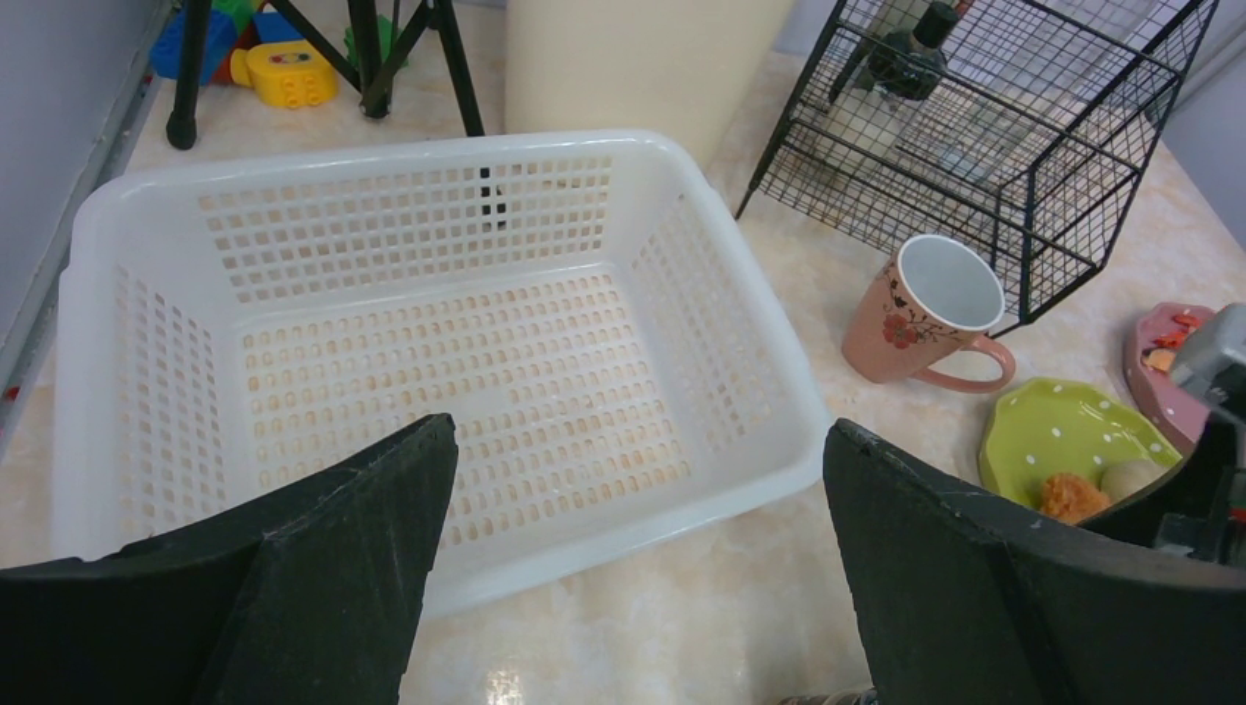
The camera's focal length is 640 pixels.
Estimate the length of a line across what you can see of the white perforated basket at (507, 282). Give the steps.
Physical span ≈ 35.3 cm
Edge pixels: (56, 407), (801, 350)
Span in pixels = sqrt((801 - 56)^2 + (407 - 350)^2) = 747 px
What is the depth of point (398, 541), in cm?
11.4
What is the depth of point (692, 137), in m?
0.492
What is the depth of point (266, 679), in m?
0.074
